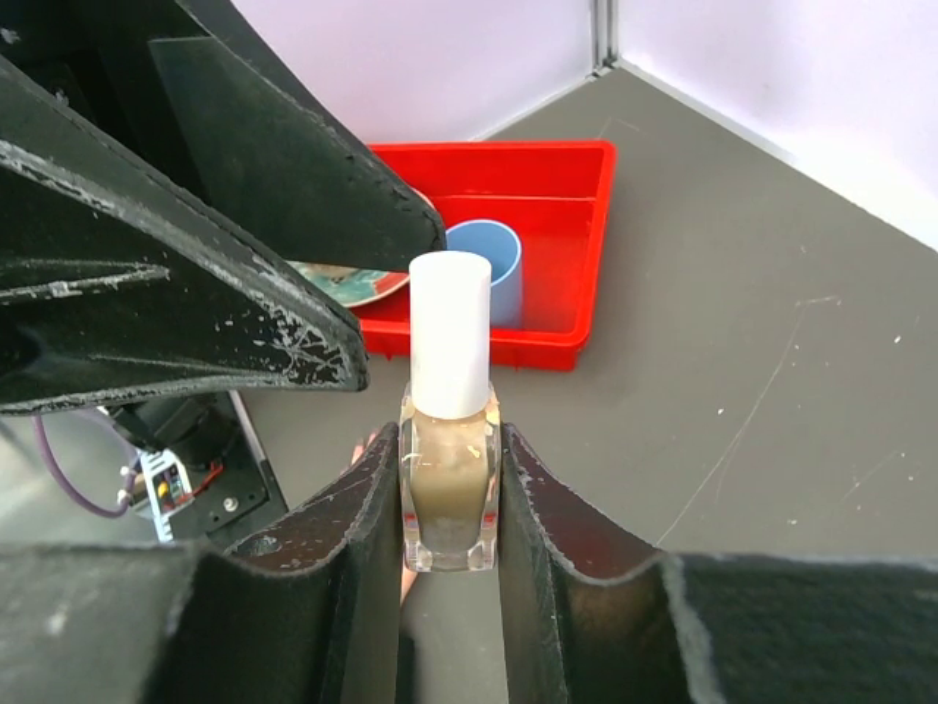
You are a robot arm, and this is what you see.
How far back from the lens is the pale blue cup? Reply in plain English.
=> The image puts the pale blue cup at a depth of 0.561 m.
Depth reading at the white cylindrical cap? Reply in plain English.
=> Measured from the camera, the white cylindrical cap is 0.102 m away.
Let's figure out how wide the bottle is. Reply in plain English.
=> A gripper closing on the bottle needs an opening of about 0.020 m.
